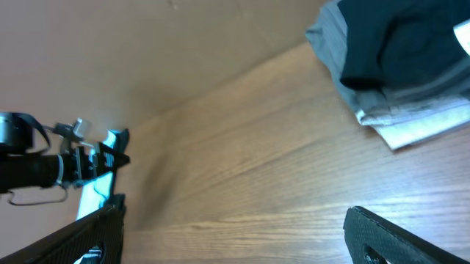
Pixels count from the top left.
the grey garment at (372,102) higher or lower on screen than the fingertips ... Higher.
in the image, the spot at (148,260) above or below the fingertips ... Below.
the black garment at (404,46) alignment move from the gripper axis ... Right by 20.3 cm, up by 4.6 cm.
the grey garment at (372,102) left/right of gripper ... Right.
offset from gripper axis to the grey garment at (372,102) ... Right by 19.1 cm, down by 2.8 cm.
